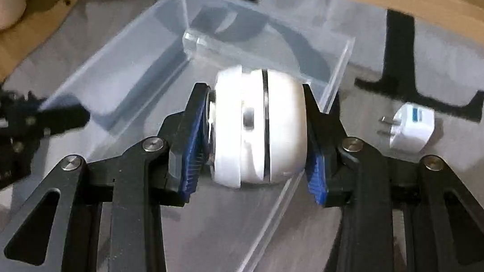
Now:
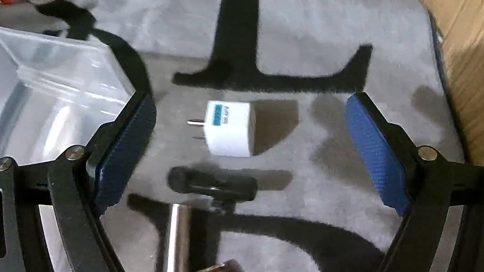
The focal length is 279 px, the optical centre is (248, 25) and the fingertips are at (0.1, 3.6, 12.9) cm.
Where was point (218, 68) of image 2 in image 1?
[389, 82]
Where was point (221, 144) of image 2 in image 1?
[406, 138]
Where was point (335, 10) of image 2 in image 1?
[465, 60]
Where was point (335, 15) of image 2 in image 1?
[464, 63]
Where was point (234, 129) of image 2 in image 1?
[426, 127]
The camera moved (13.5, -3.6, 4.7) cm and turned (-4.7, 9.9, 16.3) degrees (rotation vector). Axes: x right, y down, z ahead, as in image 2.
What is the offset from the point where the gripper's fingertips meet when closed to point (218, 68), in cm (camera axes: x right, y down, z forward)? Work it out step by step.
In image 1: (389, 82)
Lens distortion: too large to triangulate
Estimated depth ≈ 24.0 cm
Right of the camera = (x − centre x) × depth ÷ focal length = (218 − 248) × 24.0 ÷ 279 = -2.6 cm
Down from the camera = (y − centre y) × depth ÷ focal length = (68 − 25) × 24.0 ÷ 279 = 3.7 cm
Offset = (right, down, depth) − fingertips = (-2.6, 3.7, 24.0) − (0.1, 3.6, 12.9) = (-2.7, 0.1, 11.1) cm
Would the fingertips close on that exact spot? no
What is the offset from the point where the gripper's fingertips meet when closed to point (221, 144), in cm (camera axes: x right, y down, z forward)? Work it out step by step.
In image 1: (406, 138)
Lens distortion: too large to triangulate
Estimated depth ≈ 17.2 cm
Right of the camera ≈ -1.8 cm
Down from the camera ≈ 7.9 cm
Offset = (right, down, depth) − fingertips = (-1.8, 7.9, 17.2) − (0.1, 3.6, 12.9) = (-1.9, 4.3, 4.3) cm
Would the fingertips close on that exact spot? no
